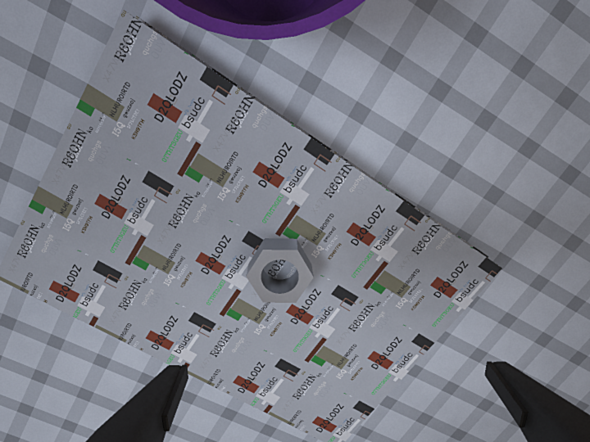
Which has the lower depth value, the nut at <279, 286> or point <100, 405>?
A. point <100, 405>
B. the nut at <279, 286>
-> B.
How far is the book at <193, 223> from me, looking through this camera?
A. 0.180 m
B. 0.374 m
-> A.
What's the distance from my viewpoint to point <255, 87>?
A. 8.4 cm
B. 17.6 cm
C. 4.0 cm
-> B.
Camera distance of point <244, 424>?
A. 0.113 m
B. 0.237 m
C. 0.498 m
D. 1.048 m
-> B.
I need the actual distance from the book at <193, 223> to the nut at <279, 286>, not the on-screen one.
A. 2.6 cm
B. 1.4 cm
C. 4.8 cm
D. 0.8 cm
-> C.
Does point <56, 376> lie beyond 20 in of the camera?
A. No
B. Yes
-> A.
